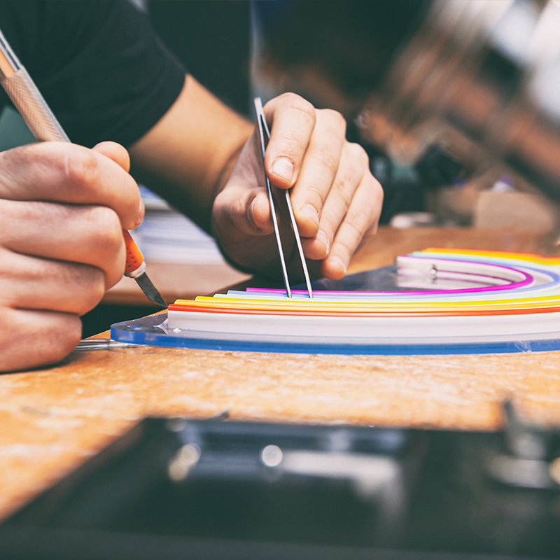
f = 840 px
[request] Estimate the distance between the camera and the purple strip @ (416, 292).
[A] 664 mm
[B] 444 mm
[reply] B
